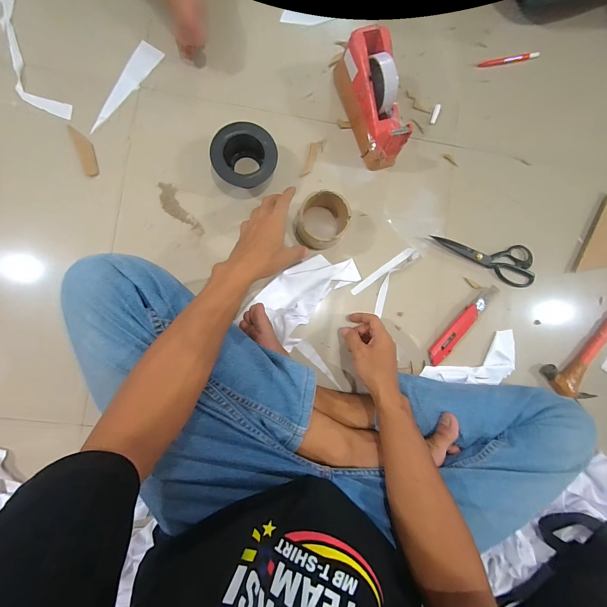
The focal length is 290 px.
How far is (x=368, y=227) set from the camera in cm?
55.4

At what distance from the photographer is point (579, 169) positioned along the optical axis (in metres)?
0.62

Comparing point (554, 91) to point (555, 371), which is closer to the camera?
point (555, 371)

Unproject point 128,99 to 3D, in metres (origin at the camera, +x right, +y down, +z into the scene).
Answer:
(-0.317, -0.370, 0.532)

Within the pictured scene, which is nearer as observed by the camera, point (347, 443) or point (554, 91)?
point (347, 443)

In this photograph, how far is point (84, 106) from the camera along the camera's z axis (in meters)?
0.53

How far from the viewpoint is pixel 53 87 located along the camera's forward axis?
520 millimetres

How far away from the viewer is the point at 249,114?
54.7 cm

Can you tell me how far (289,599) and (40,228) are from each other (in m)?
0.64

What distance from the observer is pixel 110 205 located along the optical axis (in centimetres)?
52.0

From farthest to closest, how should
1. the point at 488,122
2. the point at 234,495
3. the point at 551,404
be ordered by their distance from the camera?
1. the point at 488,122
2. the point at 551,404
3. the point at 234,495

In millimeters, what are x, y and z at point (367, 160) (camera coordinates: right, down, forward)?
(123, -278, 568)

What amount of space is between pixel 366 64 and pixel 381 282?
1.190 ft

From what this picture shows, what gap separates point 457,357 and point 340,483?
318 millimetres

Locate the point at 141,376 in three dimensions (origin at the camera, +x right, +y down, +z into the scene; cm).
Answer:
(-17.5, 7.9, 31.7)

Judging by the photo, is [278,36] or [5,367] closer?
[5,367]

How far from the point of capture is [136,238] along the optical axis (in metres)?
0.52

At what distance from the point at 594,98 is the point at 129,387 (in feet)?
3.38

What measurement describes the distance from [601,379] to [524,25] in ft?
2.50

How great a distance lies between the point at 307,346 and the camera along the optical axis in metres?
0.53

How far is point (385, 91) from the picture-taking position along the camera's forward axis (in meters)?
0.47

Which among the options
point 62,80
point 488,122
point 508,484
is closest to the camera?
point 508,484

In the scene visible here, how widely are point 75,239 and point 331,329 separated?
1.563 feet
